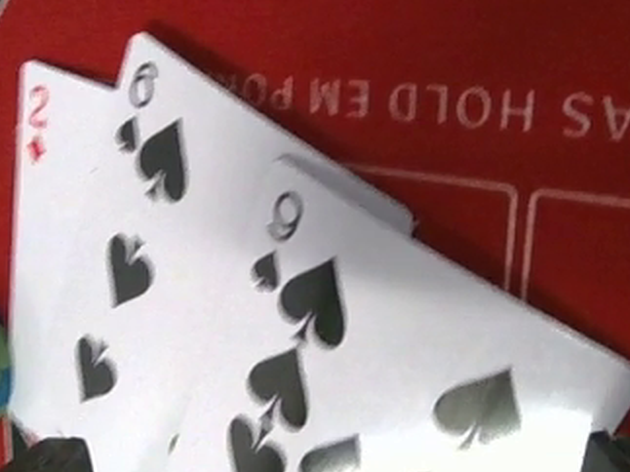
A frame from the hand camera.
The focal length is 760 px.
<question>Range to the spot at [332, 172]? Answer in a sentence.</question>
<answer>The range from the camera to the spot at [332, 172] is 11.6 cm.</answer>
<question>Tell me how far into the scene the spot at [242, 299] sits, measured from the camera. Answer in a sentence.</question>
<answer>The z-distance from the camera to the spot at [242, 299] is 12.9 cm.</answer>
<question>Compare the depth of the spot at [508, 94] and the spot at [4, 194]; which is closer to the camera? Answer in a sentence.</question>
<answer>For the spot at [508, 94] versus the spot at [4, 194], closer to the camera is the spot at [508, 94].</answer>
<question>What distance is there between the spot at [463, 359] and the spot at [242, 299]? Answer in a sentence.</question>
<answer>The straight-line distance between the spot at [463, 359] and the spot at [242, 299] is 4.0 cm.</answer>
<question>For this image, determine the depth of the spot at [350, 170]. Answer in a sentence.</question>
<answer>The estimated depth of the spot at [350, 170] from the camera is 11.5 cm.</answer>
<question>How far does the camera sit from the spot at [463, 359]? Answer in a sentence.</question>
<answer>The distance from the camera to the spot at [463, 359] is 10.8 cm.</answer>
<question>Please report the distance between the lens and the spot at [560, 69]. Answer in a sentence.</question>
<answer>The image puts the spot at [560, 69] at a depth of 9.5 cm.</answer>
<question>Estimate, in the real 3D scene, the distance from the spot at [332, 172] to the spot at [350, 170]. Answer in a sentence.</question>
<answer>The spot at [350, 170] lies at a distance from the spot at [332, 172] of about 0.3 cm.</answer>
